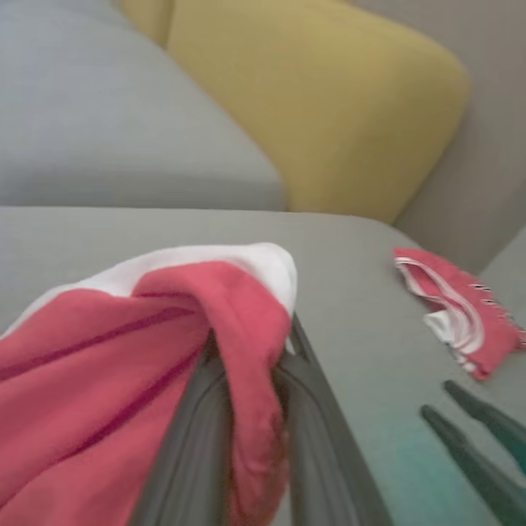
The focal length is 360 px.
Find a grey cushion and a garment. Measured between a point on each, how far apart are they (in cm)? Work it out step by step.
Grey cushion: at (104, 134), depth ≈ 61.5 cm
Garment: at (471, 324), depth ≈ 47.2 cm
Offset across the image ≈ 63.3 cm
Depth offset = 61.5 − 47.2 = 14.3 cm
Total distance = √(offset across the image² + depth offset²) = √(63.3² + 14.3²) = 64.9 cm
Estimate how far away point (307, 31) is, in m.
0.80
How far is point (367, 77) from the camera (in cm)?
68.5
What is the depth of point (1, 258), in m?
0.31
